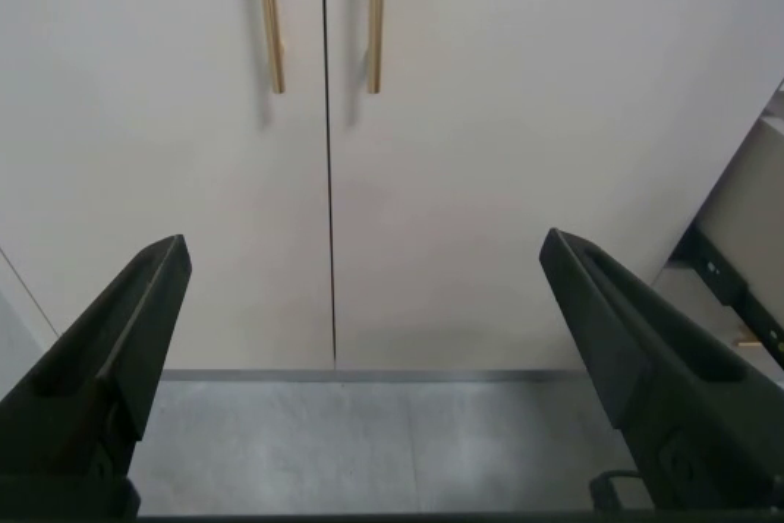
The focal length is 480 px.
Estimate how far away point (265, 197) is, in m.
0.436
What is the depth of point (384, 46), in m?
0.348
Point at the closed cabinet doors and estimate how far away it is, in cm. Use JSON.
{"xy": [452, 189], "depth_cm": 43.6}
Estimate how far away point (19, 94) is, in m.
0.370
